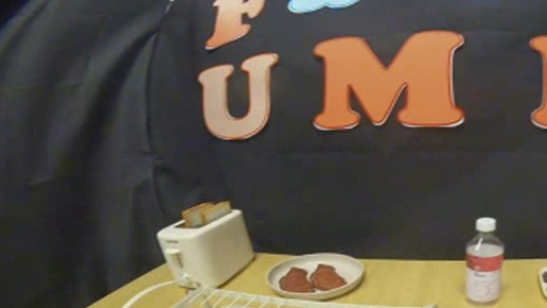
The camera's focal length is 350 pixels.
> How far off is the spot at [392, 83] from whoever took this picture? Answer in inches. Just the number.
28
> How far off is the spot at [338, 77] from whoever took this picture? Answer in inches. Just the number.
31
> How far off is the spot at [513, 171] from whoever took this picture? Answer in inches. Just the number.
23
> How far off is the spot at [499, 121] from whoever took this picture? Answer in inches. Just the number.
24
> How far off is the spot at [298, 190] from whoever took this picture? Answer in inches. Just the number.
34
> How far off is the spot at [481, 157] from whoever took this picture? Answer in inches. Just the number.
25
